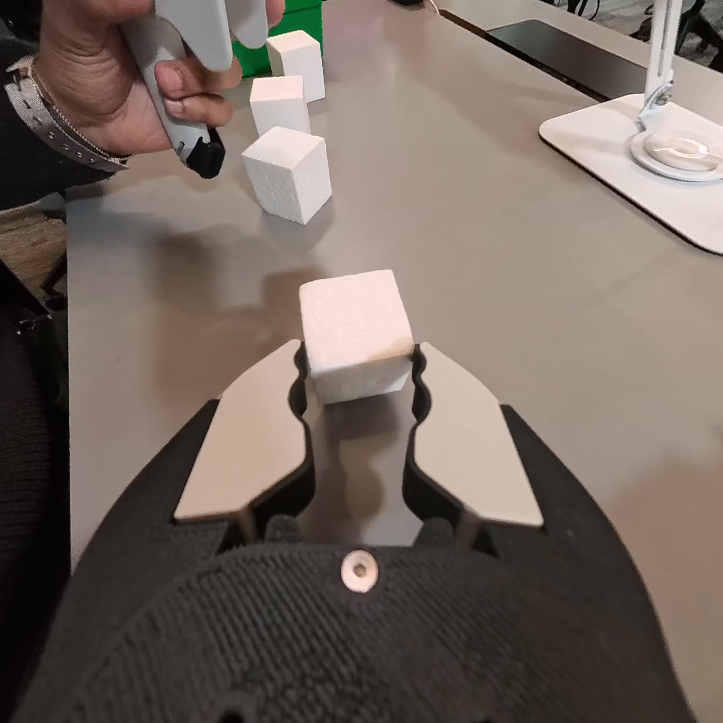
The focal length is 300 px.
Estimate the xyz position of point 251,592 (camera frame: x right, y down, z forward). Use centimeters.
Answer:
(-1.7, 3.6, 4.8)

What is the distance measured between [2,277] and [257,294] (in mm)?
345

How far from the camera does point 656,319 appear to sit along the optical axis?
0.696 feet

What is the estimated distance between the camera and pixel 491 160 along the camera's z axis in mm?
308

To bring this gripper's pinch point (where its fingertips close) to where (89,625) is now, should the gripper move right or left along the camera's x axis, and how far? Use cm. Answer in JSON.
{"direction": "left", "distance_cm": 4.2}

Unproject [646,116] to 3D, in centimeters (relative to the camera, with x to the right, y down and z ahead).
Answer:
(29.9, -25.6, 31.8)

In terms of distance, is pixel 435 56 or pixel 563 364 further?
pixel 435 56

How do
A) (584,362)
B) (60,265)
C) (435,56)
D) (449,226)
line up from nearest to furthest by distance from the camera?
(584,362)
(449,226)
(435,56)
(60,265)

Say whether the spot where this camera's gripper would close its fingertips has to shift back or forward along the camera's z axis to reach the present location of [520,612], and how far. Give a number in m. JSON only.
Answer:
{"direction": "back", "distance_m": 0.099}

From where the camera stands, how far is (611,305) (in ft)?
0.719

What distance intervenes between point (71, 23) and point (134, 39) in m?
0.028

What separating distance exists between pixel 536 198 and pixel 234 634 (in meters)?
0.350

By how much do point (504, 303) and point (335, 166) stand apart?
0.223m

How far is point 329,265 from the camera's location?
0.248 metres

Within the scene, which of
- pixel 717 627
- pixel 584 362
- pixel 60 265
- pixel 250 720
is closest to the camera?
pixel 250 720

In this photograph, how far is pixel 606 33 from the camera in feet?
1.464

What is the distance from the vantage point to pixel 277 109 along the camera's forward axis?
28.5 centimetres

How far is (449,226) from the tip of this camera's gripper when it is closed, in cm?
17.9

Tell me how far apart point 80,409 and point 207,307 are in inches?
4.04

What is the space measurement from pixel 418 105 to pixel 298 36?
0.155 m

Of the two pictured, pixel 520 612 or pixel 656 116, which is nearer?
pixel 520 612

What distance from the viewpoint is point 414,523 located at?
0.159m

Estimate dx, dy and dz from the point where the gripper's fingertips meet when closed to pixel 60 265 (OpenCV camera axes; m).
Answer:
(-1.069, -0.334, 0.933)

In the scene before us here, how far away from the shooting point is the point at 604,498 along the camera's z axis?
161 millimetres

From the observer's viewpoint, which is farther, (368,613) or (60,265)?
(60,265)

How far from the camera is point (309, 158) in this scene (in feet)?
0.786

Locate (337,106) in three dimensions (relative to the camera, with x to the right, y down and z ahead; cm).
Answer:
(-2.9, -31.2, 37.0)
